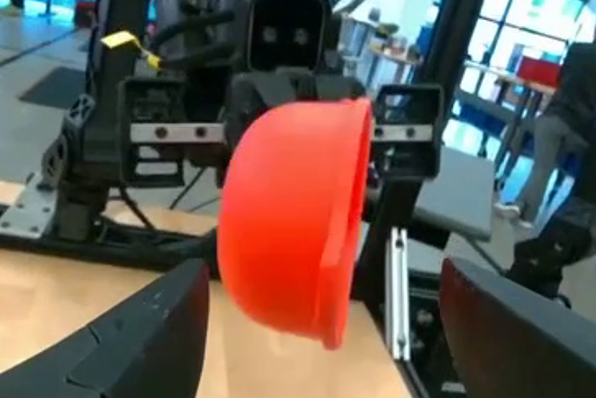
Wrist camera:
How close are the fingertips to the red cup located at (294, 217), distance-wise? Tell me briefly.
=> 1.7 centimetres.
